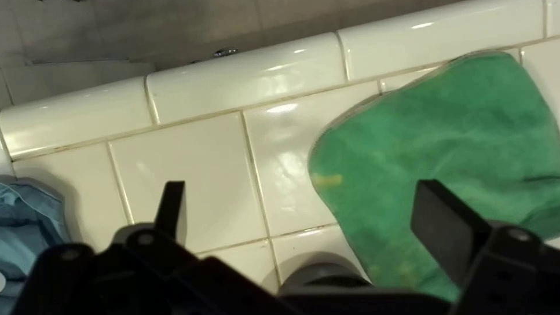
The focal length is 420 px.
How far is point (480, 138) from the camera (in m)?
0.34
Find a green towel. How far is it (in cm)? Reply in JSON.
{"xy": [462, 131], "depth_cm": 33.8}
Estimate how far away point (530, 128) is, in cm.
34.1
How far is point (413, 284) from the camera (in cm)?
35.8
